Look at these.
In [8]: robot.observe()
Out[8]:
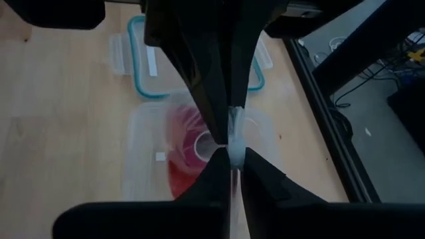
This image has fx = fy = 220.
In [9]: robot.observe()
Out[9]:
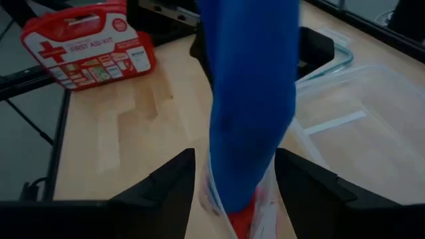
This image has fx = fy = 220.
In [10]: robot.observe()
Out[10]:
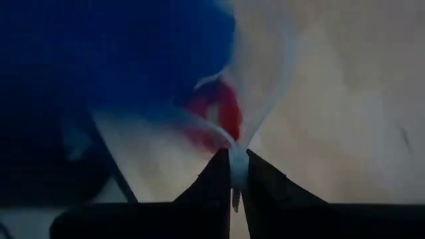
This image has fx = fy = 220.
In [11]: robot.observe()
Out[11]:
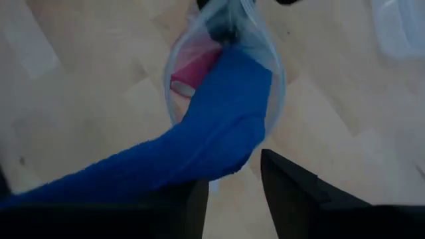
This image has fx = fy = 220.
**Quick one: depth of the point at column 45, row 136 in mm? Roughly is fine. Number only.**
258

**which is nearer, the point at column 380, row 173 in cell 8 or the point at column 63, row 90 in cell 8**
point at column 63, row 90 in cell 8

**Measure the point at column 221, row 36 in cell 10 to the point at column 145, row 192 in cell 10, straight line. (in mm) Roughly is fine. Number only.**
285

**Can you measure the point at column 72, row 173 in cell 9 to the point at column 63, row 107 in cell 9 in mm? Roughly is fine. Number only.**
213

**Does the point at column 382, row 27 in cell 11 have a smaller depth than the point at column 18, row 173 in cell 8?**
No.

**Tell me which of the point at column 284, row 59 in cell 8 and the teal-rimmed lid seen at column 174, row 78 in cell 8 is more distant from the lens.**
point at column 284, row 59 in cell 8

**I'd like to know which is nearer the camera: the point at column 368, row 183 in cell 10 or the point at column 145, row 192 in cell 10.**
point at column 368, row 183 in cell 10

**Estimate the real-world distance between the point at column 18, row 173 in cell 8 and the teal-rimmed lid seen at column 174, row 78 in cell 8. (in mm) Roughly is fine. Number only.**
237

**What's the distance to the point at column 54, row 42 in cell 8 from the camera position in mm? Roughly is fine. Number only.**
339

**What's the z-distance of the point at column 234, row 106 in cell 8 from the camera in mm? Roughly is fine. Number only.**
114

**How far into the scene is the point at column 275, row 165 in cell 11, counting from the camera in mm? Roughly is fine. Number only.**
85

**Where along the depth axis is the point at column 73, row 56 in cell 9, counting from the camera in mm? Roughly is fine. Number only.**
483

